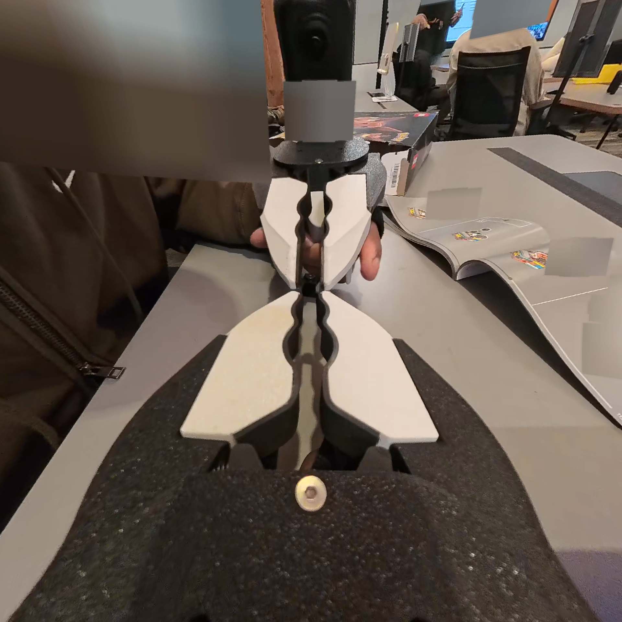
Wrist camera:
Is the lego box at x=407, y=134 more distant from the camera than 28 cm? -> Yes
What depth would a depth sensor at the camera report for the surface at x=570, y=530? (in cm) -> Approximately 13.6 cm
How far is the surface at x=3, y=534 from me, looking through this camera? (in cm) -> Approximately 14.9 cm
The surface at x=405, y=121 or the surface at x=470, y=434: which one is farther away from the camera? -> The surface at x=405, y=121
